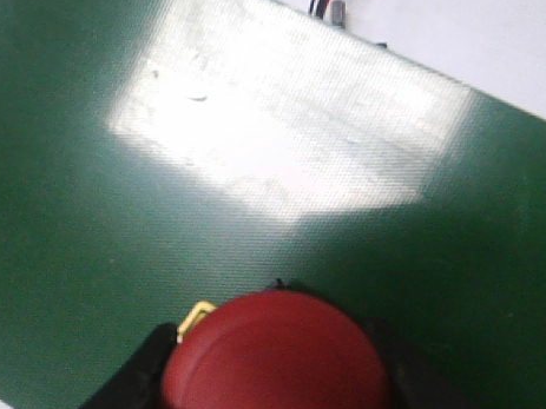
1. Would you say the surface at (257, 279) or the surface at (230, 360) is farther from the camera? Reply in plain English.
The surface at (257, 279) sits farther back.
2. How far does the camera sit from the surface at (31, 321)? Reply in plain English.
I'd say 179 mm.
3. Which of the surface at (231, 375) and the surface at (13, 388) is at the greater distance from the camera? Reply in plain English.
The surface at (13, 388) is the more distant one.
